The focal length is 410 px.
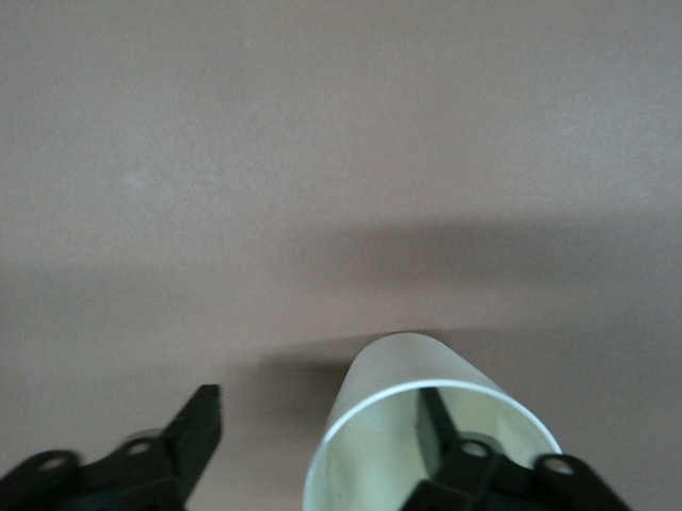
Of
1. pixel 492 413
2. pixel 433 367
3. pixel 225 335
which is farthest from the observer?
pixel 225 335

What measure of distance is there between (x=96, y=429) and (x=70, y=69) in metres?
0.172

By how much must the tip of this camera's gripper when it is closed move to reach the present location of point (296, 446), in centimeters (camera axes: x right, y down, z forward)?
(-1.3, 3.0, 3.9)

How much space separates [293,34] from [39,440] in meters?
0.232

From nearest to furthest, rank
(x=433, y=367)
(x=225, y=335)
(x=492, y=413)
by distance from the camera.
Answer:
(x=433, y=367), (x=492, y=413), (x=225, y=335)

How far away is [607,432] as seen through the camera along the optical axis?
0.653 feet

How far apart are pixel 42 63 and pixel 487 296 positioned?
0.230 metres

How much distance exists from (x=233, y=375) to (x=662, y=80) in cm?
23.7

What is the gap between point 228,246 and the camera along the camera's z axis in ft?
0.632

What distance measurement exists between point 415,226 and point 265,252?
70 mm

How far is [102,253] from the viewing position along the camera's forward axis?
0.638 feet

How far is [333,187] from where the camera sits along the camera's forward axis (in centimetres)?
18.9

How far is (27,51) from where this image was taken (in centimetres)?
18.5

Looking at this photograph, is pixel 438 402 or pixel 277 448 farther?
pixel 277 448

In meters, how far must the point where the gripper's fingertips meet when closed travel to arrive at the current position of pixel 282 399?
0.041

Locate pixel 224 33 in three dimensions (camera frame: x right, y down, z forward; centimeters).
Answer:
(-5.3, -10.1, 18.3)

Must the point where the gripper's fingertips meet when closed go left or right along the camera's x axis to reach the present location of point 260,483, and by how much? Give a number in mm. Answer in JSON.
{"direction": "left", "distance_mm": 32}

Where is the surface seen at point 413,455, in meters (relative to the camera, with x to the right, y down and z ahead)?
(0.032, 0.091, 0.191)

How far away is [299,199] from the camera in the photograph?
0.190 m

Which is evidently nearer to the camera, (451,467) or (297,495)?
(451,467)

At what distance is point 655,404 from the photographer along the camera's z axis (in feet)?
0.647

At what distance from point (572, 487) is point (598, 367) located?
12.2 cm

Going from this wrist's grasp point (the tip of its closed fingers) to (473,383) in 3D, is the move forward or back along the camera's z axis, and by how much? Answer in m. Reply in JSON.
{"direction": "back", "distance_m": 0.049}

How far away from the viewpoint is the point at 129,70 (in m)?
0.185

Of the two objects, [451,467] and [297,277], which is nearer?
[451,467]

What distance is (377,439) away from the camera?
0.639 ft

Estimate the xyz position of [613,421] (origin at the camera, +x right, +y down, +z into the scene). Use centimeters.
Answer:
(13.0, 7.8, 19.8)
